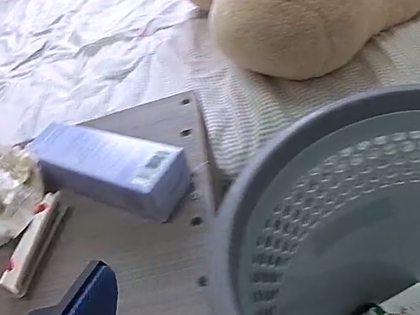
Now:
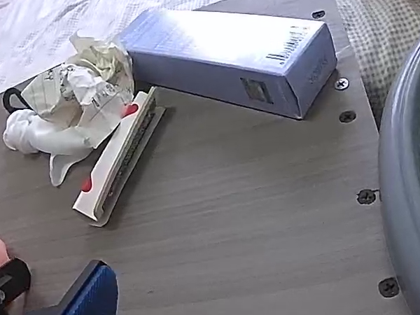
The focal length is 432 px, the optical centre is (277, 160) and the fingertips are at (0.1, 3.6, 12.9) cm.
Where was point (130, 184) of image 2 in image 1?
[42, 266]
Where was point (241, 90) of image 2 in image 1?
[120, 198]
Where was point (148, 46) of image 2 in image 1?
[53, 157]
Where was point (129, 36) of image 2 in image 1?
[40, 146]
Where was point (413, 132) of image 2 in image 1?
[232, 237]
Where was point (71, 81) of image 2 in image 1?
out of view
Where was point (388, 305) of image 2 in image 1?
out of view
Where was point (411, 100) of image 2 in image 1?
[235, 213]
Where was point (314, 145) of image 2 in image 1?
[172, 242]
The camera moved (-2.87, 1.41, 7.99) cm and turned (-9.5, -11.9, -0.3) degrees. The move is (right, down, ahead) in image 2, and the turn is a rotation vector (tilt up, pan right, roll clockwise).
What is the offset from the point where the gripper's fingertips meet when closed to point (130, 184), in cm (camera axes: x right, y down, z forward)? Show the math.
Same point in image 1: (42, 266)
Lens distortion: too large to triangulate
Estimated depth: about 23.0 cm
Right of the camera: about -8.2 cm
Down from the camera: about 1.4 cm
Offset = (right, down, depth) - fingertips = (-8.2, 1.4, 23.0) - (0.1, 3.6, 12.9) = (-8.3, -2.2, 10.1) cm
Would closing now pinch that exact spot? no
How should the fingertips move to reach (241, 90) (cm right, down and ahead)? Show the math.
Same point in image 1: (120, 198)
Lens distortion: too large to triangulate
Estimated depth: about 22.7 cm
Right of the camera = (x - centre x) * depth / focal length = (241 - 277) * 22.7 / 432 = -1.9 cm
Down from the camera = (y - centre y) * depth / focal length = (90 - 160) * 22.7 / 432 = -3.7 cm
Offset = (right, down, depth) - fingertips = (-1.9, -3.7, 22.7) - (0.1, 3.6, 12.9) = (-2.0, -7.3, 9.8) cm
Would closing now pinch that exact spot? no
